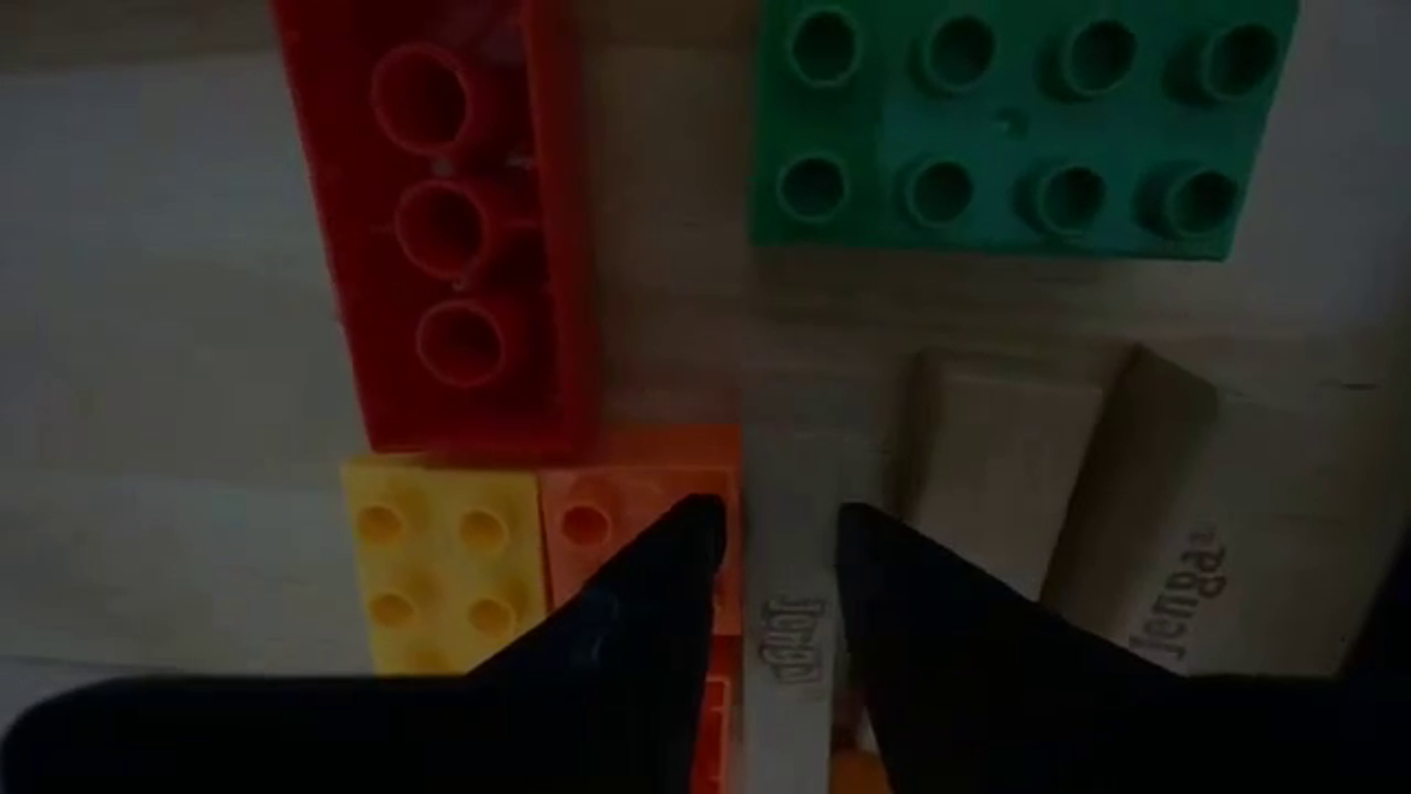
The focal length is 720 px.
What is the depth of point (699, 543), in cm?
8.9
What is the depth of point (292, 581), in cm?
13.4
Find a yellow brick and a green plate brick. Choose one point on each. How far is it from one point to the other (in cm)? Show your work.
Yellow brick: pixel (448, 532), depth ≈ 10.0 cm
Green plate brick: pixel (982, 124), depth ≈ 8.5 cm
Difference across the image ≈ 8.6 cm
Depth difference = 10.0 - 8.5 = 1.5 cm
Straight-line distance = √(difference across the image² + depth difference²) = √(8.6² + 1.5²) = 8.7 cm
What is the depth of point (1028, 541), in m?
0.111
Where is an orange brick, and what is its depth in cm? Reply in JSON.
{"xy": [653, 464], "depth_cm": 10.2}
